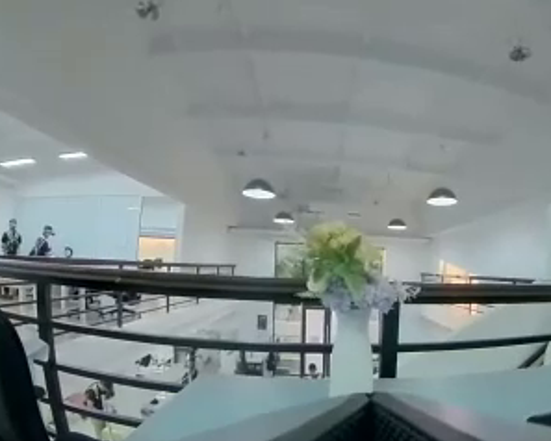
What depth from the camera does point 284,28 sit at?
10.000ft

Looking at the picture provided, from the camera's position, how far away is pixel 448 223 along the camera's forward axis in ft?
18.353

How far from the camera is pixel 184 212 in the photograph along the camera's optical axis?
595.0 centimetres

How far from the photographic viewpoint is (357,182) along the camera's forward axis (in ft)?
20.665

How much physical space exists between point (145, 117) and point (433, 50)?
424.9 centimetres

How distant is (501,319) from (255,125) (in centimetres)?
483.3

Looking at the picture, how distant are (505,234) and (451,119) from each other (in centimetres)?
226.5

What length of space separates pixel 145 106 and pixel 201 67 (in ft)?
3.852

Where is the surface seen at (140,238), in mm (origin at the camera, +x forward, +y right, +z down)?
(6107, -2898, 320)

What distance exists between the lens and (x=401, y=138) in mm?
4690

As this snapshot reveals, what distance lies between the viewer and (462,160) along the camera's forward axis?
4957mm

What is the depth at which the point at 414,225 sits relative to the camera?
6.042 meters

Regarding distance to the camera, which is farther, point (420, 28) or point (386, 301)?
point (420, 28)

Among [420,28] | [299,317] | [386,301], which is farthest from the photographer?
[299,317]

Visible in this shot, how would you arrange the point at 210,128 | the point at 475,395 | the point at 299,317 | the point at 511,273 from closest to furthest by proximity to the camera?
the point at 475,395 < the point at 511,273 < the point at 210,128 < the point at 299,317

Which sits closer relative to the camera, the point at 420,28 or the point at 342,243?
the point at 342,243

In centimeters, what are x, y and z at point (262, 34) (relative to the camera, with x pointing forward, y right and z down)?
(318.2, -26.2, -220.1)

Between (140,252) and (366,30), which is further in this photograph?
(140,252)

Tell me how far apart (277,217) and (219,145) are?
82.67 inches

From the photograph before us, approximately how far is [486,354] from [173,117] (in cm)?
565.0

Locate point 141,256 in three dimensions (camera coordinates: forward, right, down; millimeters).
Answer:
(6057, -2859, 702)

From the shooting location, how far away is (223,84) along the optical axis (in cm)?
424.0

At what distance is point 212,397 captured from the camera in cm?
60.0
